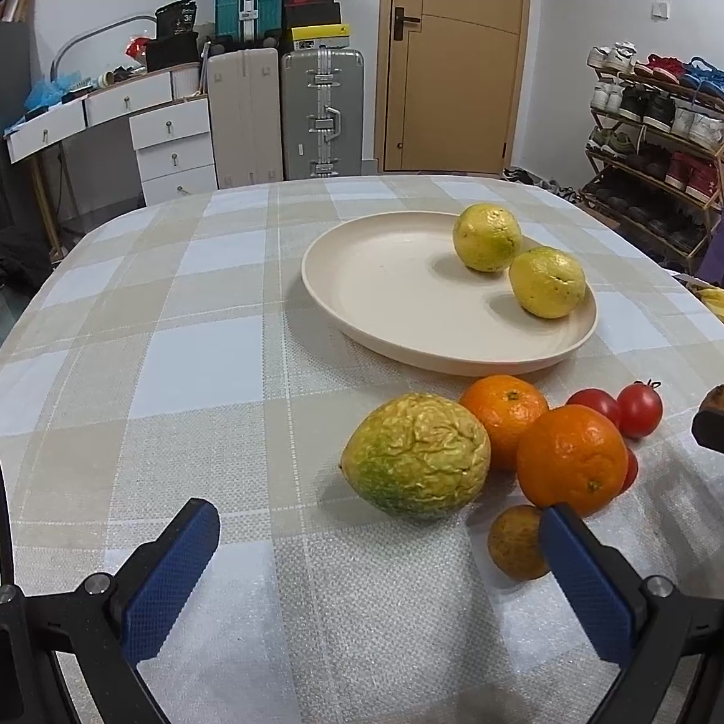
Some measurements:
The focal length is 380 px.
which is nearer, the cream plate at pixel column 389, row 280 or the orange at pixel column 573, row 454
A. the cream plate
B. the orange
B. the orange
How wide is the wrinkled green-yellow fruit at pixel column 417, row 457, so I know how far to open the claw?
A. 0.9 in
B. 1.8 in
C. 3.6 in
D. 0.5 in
B. 1.8 in
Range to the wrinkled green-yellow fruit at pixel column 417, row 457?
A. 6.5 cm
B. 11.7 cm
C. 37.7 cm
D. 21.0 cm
B. 11.7 cm
